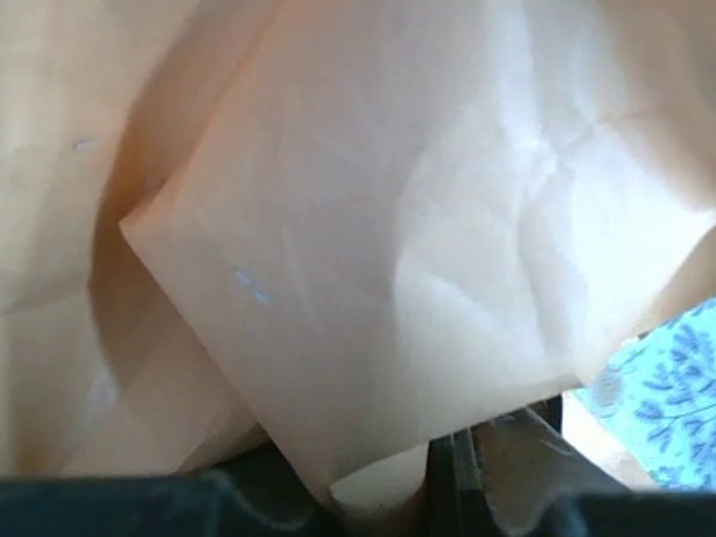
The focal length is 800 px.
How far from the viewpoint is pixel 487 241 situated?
74 millimetres

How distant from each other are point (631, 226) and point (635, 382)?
1.286 ft

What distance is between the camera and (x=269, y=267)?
0.076m

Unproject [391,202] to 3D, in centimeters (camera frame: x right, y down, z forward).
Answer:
(0.3, -0.6, 7.3)

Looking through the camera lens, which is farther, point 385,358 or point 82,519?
point 385,358

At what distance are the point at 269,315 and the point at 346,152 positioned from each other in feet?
0.056

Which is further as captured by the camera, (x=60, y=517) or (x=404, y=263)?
(x=404, y=263)

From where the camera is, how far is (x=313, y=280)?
0.247ft

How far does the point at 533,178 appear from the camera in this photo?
0.243 ft

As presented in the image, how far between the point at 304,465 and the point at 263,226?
2.3 centimetres

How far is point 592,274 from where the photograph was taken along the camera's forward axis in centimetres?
7.7

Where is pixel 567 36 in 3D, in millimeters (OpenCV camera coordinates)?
(20, -22, 74)

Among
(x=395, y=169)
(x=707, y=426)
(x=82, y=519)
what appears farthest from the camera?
(x=707, y=426)

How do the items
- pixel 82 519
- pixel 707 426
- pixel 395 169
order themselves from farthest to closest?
1. pixel 707 426
2. pixel 395 169
3. pixel 82 519

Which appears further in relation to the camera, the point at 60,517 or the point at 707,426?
the point at 707,426

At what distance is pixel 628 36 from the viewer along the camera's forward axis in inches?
2.96

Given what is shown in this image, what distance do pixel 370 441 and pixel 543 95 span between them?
0.037 metres

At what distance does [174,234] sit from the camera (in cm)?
7.8

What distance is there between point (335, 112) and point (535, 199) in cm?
2.0

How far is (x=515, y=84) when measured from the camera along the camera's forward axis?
7.3 cm

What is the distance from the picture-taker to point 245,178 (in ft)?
0.248

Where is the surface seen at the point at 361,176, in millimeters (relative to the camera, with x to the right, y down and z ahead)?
(0, -8, 73)

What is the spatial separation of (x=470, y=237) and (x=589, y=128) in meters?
0.016
